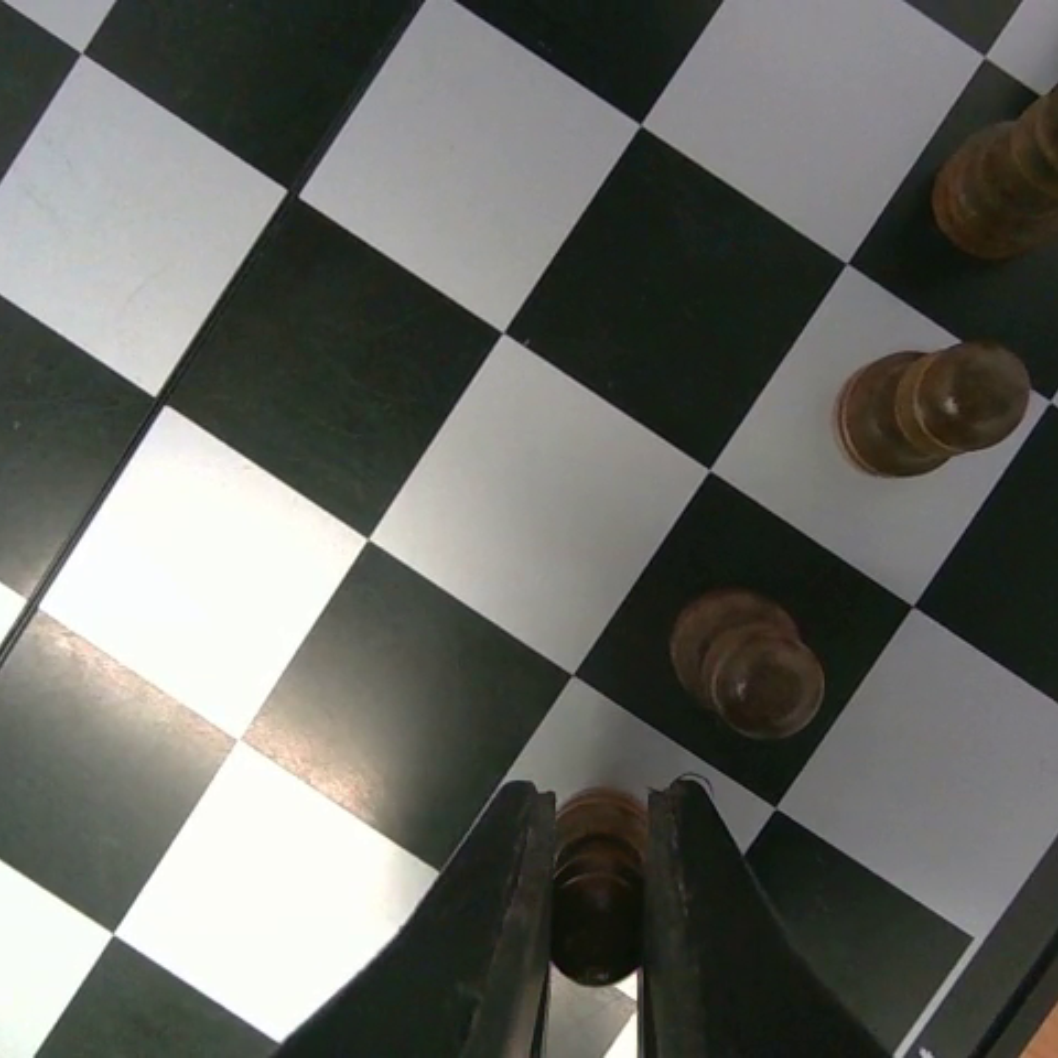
Distance between the dark pawn at (x=915, y=408) and the chessboard at (x=366, y=353) please
[1] 0.15 meters
[2] 0.07 meters
[3] 0.10 meters
Answer: 2
The dark pawn at (x=915, y=408) vs the chessboard, which is nearer the lens?
[1] the chessboard
[2] the dark pawn
Answer: 2
